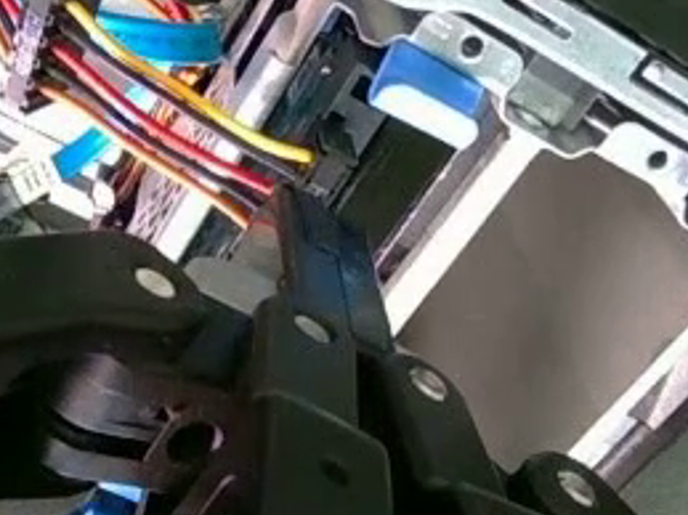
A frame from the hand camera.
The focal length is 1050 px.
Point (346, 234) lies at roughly 15.3 cm from the camera.
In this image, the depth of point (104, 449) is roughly 10.8 cm.
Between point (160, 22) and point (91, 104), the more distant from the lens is point (160, 22).
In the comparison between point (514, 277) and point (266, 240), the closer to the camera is point (266, 240).
